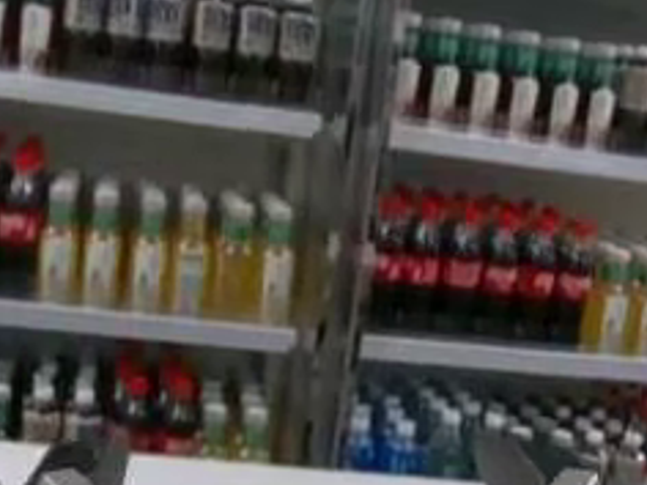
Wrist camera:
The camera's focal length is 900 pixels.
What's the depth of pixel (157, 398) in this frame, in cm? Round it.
Depth: 149 centimeters.

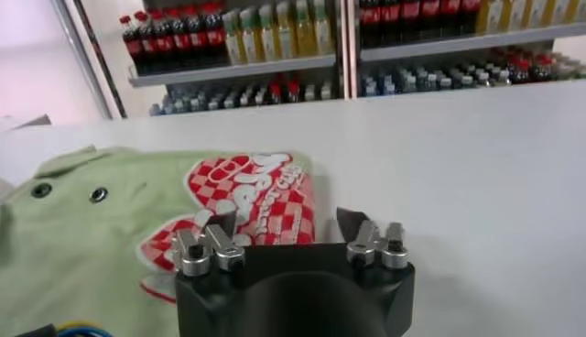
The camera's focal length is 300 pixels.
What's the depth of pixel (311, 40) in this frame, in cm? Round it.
Depth: 116 centimeters.

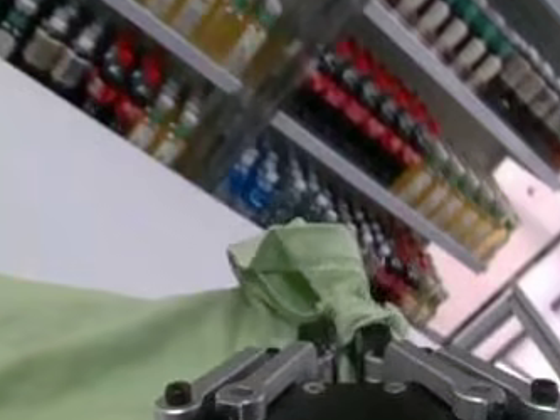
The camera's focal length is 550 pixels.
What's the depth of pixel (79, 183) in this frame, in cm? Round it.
Depth: 46 centimeters.

